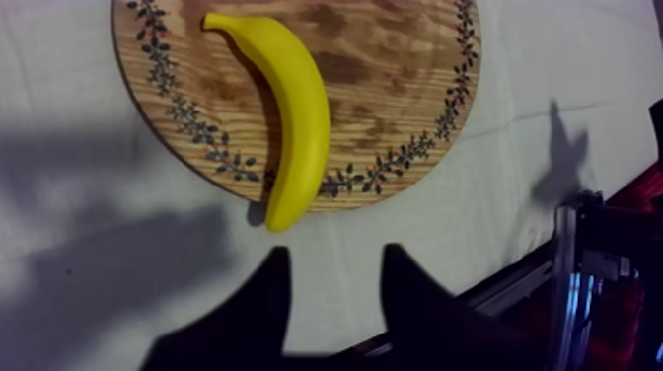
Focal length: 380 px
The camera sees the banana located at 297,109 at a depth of 0.25 m.
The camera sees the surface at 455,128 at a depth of 0.34 m.
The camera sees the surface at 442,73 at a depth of 0.33 m.
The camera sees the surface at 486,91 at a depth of 0.38 m.
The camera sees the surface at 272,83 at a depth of 0.26 m.
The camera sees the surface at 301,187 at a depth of 0.25 m.
